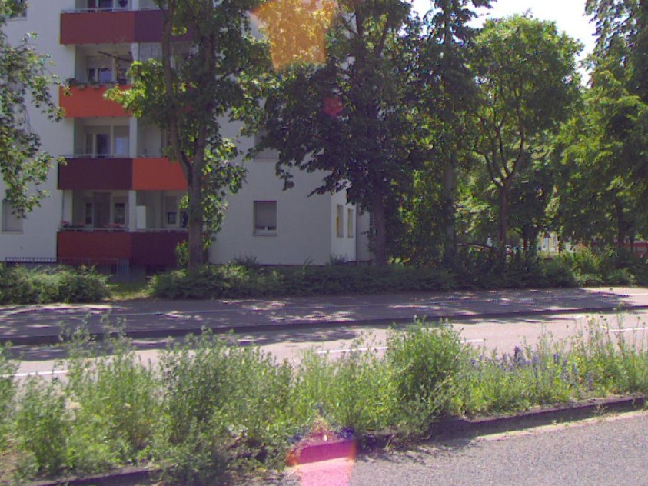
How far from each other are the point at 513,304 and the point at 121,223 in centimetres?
1786

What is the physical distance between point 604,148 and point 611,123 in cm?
201

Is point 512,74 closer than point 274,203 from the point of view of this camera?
Yes

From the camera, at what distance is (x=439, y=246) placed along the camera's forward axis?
23.2 meters

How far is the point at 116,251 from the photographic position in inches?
1121

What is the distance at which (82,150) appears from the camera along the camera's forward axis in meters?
28.8

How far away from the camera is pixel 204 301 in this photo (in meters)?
16.7

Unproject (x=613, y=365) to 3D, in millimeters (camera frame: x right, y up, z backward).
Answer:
(2712, -1103, -7074)

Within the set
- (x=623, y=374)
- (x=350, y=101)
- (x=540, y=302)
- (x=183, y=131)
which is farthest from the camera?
(x=350, y=101)

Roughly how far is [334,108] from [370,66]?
1.47m

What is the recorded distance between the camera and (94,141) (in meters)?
29.9

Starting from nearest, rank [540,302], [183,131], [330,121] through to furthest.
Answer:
[540,302] → [183,131] → [330,121]

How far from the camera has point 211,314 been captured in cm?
1431

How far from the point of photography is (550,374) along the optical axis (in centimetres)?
668

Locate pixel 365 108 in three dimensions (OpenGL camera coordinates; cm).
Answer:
(121, 370, -2164)

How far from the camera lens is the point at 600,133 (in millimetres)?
28496

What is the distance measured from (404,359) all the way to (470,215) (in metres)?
58.0

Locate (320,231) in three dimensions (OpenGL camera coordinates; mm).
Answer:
(-87, 409, -27689)

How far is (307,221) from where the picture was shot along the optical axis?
27.8 m

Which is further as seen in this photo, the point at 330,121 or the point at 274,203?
the point at 274,203

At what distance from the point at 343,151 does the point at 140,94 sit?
18.3ft

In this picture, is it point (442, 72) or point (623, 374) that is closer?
point (623, 374)

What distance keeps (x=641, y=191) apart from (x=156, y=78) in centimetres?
1932
